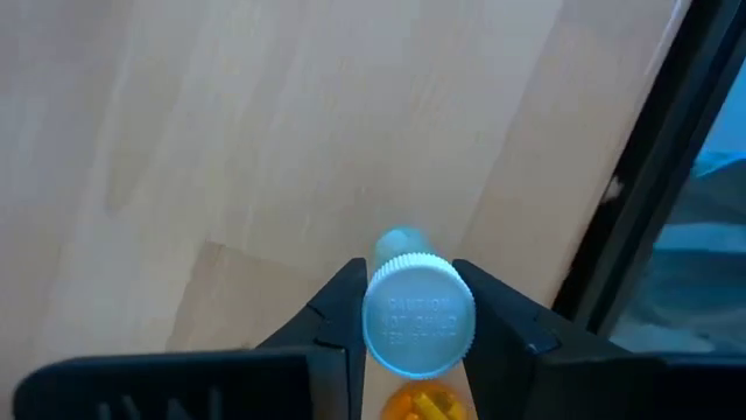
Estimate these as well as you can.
Input: Width across the smaller bottle @ <401, 243>, please. (Unit: cm) Tell me briefly.
Output: 2.4 cm wide.
Input: What distance is there between the white cap @ <421, 317> and the smaller bottle @ <401, 243>? (Unit: cm) Answer in a sentence.
Output: I'd say 6.1 cm.
Input: Say which is nearer to the lens: the white cap @ <421, 317> or the smaller bottle @ <401, 243>. Answer in a sentence.
Output: It looks like the white cap is nearer.
